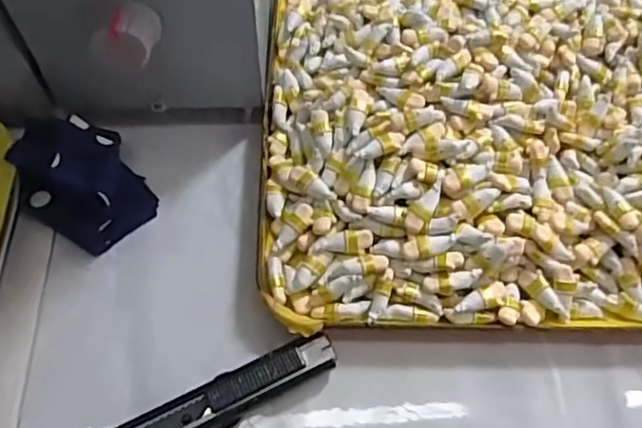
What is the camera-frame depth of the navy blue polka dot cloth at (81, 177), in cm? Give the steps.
Edges: (31, 122), (109, 250)
Actual span parallel to the image plane ≈ 6.1 cm
Apparent span = sqrt((109 - 31)^2 + (250 - 122)^2) = 150 px
Focal length ≈ 590 px
Depth = focal length * actual span / apparent span = 590 * 6.1 / 150 = 24.0 cm
